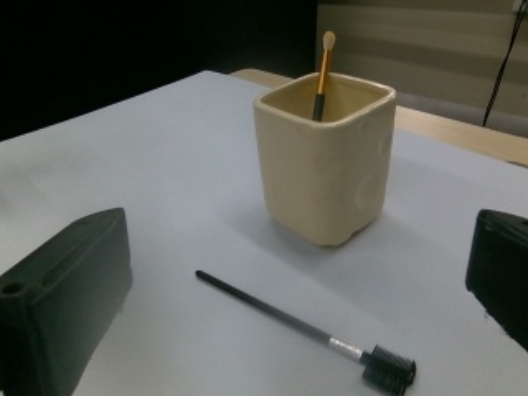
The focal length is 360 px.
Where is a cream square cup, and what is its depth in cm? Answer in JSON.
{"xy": [325, 155], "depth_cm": 22.9}
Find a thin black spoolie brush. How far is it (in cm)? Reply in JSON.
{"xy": [304, 327], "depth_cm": 22.9}
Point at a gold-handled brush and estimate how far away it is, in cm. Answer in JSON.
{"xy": [322, 73], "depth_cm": 28.7}
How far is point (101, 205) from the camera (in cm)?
36.8
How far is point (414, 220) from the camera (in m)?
0.302
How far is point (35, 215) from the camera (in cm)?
36.6
